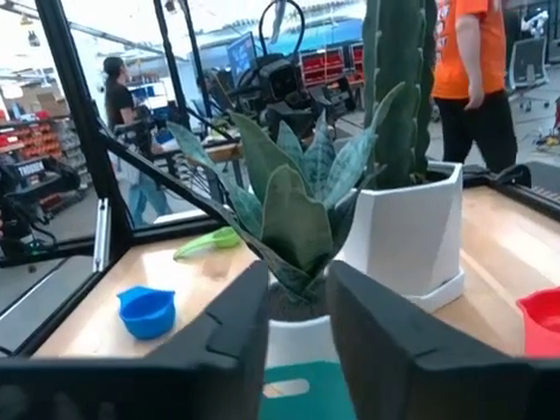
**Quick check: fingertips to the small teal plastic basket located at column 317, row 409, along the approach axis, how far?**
11.8 cm.

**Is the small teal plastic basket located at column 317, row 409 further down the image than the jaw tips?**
Yes.

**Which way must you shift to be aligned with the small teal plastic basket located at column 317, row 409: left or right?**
Right.

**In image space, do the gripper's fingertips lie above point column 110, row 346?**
Yes.

